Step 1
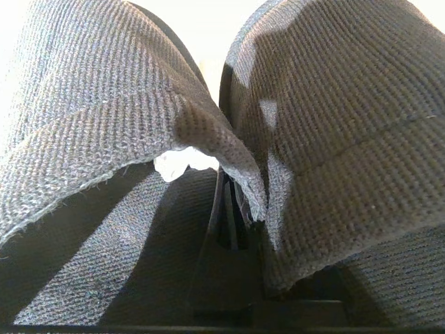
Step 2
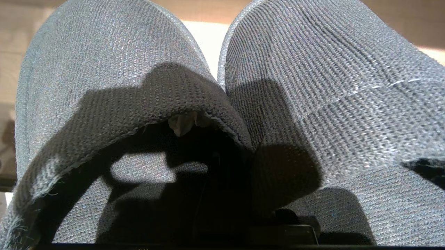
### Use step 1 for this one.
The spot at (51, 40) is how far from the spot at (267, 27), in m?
~0.082 m.

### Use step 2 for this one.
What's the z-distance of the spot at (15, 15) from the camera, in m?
~0.543 m.

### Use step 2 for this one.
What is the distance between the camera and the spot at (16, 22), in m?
~0.544 m.

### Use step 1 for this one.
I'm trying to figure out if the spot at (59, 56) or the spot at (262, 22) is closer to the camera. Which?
The spot at (59, 56).

